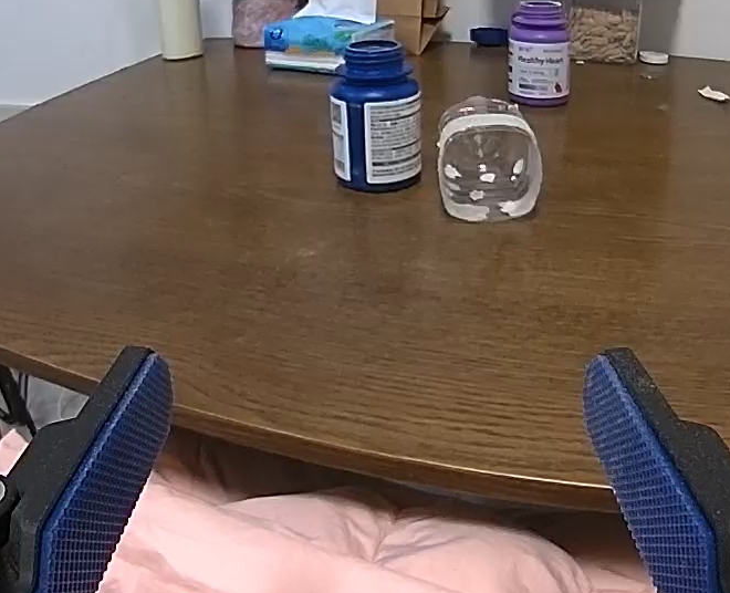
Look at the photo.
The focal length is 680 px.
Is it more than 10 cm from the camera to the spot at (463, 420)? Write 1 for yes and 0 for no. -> 1
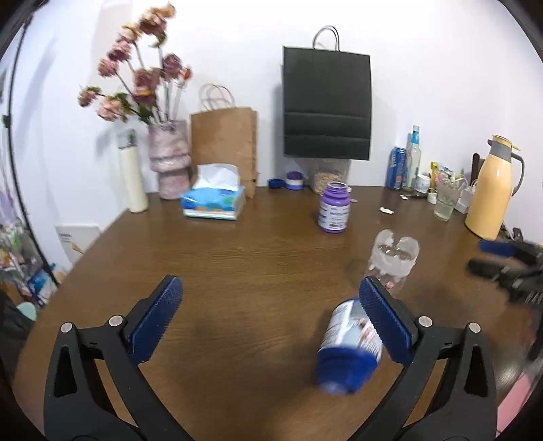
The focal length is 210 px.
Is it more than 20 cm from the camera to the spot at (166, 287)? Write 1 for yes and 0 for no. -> 0
